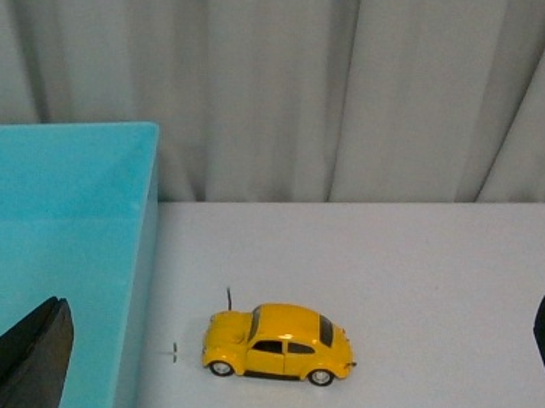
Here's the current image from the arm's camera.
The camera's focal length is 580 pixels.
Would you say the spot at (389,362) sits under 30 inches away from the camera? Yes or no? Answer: Yes
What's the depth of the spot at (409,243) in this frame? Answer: About 22 inches
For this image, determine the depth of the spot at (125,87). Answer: About 20 inches
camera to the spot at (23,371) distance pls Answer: About 3 inches
